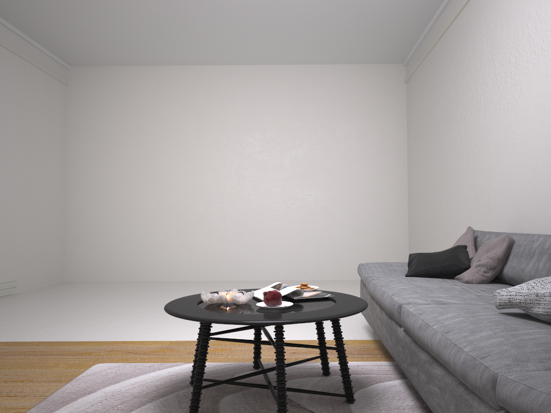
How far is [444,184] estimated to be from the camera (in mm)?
5293

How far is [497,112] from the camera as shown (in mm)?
3893

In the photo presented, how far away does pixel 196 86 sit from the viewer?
712 cm

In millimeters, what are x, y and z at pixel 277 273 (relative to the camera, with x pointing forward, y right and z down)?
(7013, -252, 986)

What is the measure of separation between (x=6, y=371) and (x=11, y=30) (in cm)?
469

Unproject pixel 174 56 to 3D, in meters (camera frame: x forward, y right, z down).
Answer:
(6.76, -1.71, -2.13)

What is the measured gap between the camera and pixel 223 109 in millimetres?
7109

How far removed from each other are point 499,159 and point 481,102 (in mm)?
661

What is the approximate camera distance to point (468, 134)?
14.9ft

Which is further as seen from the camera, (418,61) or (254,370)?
(418,61)

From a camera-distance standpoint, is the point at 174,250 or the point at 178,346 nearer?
the point at 178,346

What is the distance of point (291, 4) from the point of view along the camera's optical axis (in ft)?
17.0

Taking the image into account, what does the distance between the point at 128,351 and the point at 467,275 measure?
2172mm

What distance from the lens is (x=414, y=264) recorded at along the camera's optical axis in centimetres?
317

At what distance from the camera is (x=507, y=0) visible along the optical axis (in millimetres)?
3703

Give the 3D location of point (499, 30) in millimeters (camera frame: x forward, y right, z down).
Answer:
(3854, 1653, -1429)

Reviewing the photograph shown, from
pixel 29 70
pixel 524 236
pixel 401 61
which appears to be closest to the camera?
pixel 524 236

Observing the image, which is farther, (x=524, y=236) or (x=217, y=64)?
(x=217, y=64)

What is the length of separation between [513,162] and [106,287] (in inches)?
204

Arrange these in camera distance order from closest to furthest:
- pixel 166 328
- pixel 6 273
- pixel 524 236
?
pixel 524 236 → pixel 166 328 → pixel 6 273

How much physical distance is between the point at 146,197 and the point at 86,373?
4745 millimetres

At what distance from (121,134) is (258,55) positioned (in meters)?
2.36

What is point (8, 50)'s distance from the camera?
5.68 metres
